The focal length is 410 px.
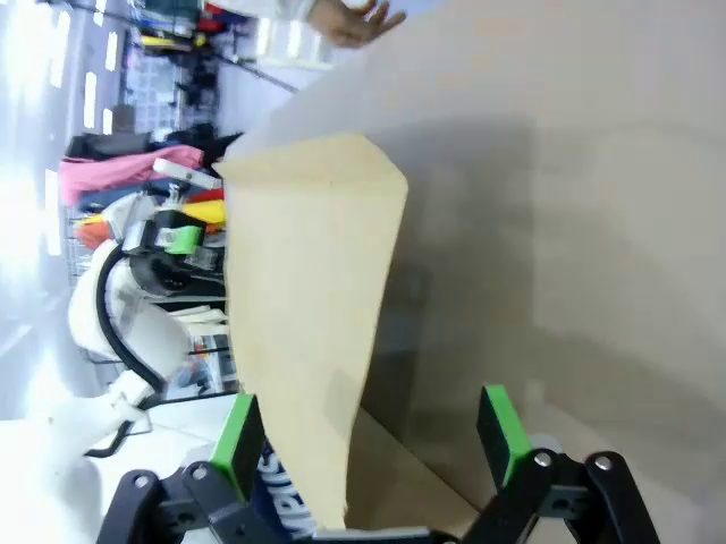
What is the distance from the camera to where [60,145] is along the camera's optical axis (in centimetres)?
405.8

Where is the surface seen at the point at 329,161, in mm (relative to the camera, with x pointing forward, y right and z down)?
(165, -14, -49)

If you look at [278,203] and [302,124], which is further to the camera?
[302,124]

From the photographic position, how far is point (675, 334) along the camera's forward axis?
0.348 ft

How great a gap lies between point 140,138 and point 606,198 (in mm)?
1935

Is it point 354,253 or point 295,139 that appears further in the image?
point 295,139

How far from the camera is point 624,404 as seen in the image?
125 mm

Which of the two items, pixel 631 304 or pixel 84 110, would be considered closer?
pixel 631 304

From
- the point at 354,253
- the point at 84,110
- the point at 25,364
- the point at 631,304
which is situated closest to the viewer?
the point at 631,304

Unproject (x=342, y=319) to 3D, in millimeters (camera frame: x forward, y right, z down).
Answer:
(158, -9, 15)

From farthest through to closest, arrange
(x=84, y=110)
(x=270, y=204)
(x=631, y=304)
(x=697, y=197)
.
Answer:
(x=84, y=110) → (x=270, y=204) → (x=631, y=304) → (x=697, y=197)

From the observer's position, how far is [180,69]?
17.599ft

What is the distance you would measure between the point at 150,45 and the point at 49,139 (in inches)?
65.19

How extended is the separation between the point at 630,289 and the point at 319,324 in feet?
0.408

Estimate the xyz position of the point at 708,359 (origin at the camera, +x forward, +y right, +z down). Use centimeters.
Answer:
(9.5, 10.8, 2.5)

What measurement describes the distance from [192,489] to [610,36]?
0.201m

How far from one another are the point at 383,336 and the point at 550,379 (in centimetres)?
14.1

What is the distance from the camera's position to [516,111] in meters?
0.157

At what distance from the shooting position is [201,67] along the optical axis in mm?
5503

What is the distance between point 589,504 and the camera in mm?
95

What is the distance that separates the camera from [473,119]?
0.180 meters

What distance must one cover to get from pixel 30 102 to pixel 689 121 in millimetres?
4794

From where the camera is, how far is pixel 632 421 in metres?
0.122
